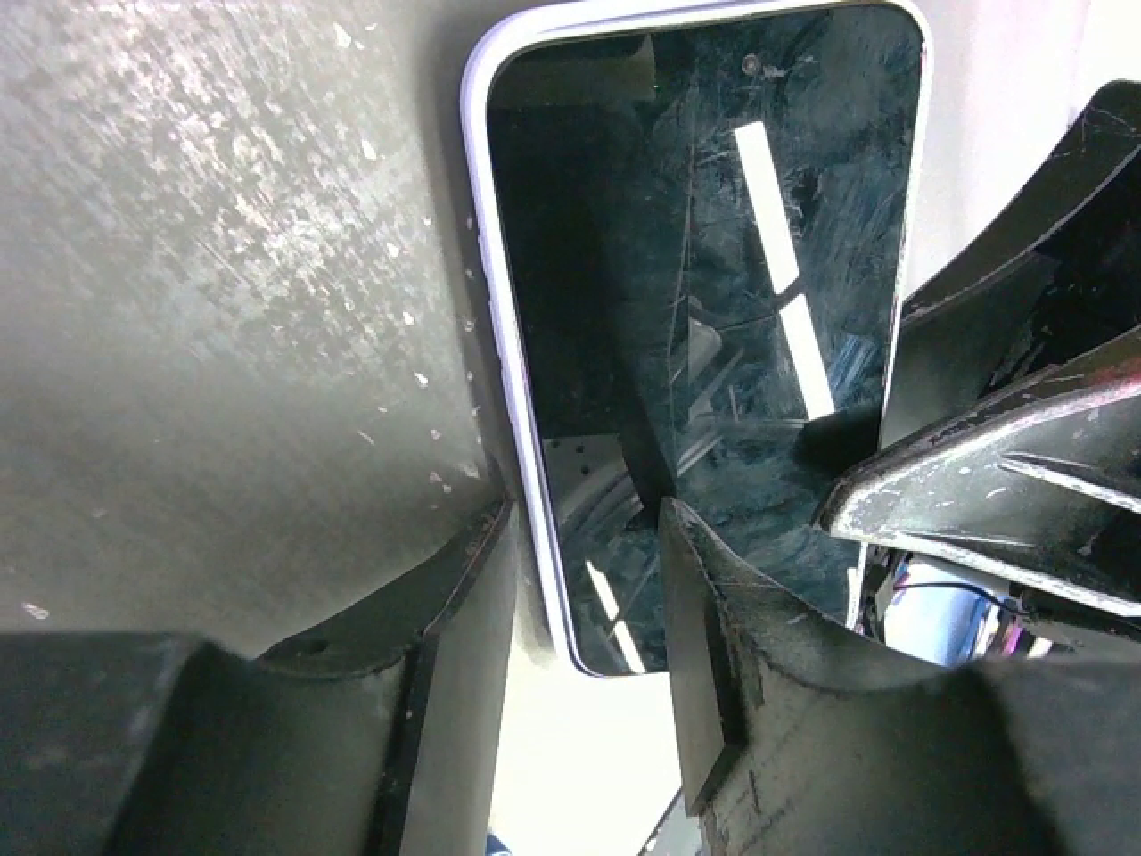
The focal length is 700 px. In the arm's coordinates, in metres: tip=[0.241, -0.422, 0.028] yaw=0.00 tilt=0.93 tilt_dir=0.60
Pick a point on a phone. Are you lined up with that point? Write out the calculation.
Phone: at (714, 304)
Where the gripper would land, going straight down: (563, 509)
Error right in the picture ≈ 0.023 m
Error up in the picture ≈ 0.044 m
Picture right, in the arm's axes = (cos(yaw), sin(yaw)) = (cos(0.00), sin(0.00)) = (1.000, 0.000)
Picture up, in the arm's axes = (-sin(yaw), cos(yaw)) = (0.000, 1.000)
Move = error right * picture right + error up * picture up = 0.023 * (1.000, 0.000) + 0.044 * (0.000, 1.000) = (0.023, 0.044) m
Target = tip + move = (0.241, -0.422) + (0.023, 0.044) = (0.264, -0.378) m
Distance to move = sqrt(0.023^2 + 0.044^2) = 0.050 m
Lined up (within 0.02 m)? 0.050 >= 0.02, so no
